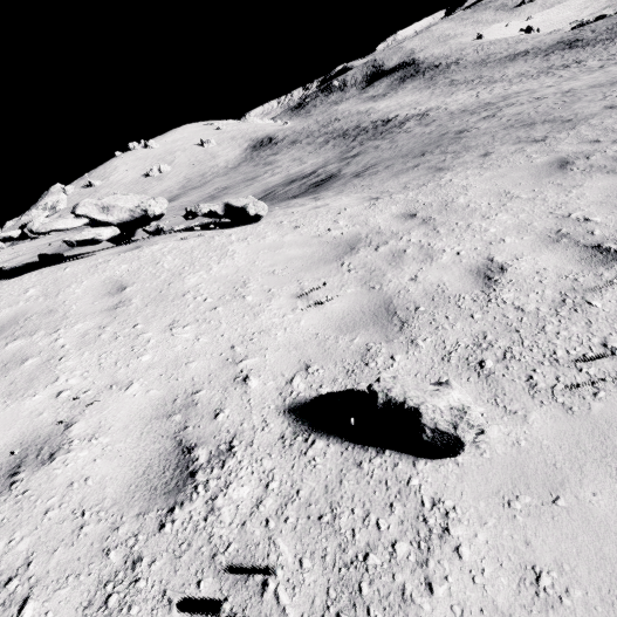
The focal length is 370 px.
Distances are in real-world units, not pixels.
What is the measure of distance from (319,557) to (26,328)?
12.7 feet

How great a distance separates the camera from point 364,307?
3.94 m

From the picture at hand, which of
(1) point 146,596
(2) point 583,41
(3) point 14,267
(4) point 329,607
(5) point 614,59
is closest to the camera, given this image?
(4) point 329,607

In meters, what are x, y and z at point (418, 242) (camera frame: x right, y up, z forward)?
(1.47, 0.88, 4.90)

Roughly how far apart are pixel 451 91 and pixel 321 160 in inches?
1530

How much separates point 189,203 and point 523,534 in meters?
46.1

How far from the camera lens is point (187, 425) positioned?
2.91 metres

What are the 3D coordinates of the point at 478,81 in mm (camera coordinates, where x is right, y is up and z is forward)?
(31184, 41784, 65718)

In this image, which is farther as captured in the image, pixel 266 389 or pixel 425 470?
pixel 266 389

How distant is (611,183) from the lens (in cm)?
488

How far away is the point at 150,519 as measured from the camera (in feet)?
7.76

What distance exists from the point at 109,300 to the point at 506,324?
4221mm

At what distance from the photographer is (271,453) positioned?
2.66m

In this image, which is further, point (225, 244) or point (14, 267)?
point (14, 267)

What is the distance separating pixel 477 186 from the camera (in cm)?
619

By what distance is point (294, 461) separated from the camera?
2.56 m

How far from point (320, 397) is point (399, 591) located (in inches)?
54.8

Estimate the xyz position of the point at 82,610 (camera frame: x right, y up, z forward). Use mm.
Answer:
(-1145, -1526, 2023)

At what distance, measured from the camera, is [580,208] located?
4.46m

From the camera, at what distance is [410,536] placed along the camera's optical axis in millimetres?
1969

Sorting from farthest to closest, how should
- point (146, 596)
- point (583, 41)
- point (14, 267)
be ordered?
point (583, 41), point (14, 267), point (146, 596)

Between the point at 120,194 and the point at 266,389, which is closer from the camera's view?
the point at 266,389

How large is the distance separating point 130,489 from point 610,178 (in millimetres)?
6632
